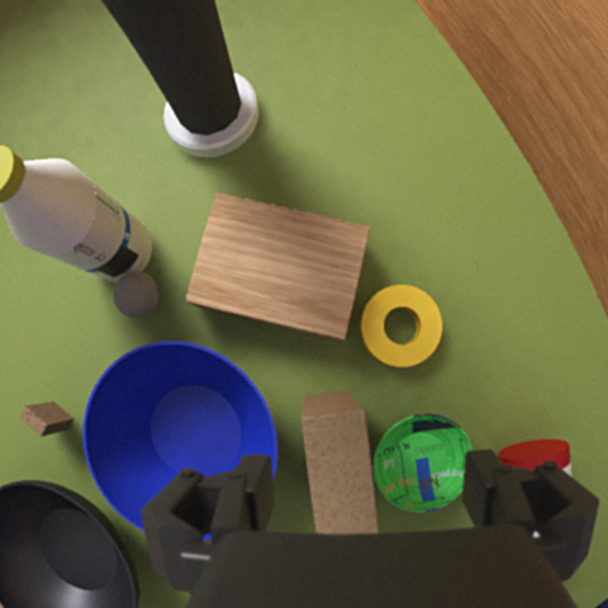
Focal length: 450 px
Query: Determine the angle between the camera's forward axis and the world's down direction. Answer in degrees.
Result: 7
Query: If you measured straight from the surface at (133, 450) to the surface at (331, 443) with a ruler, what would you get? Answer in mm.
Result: 209
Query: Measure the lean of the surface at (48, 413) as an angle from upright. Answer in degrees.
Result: 0
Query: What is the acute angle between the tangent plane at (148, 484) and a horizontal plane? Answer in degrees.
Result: 58
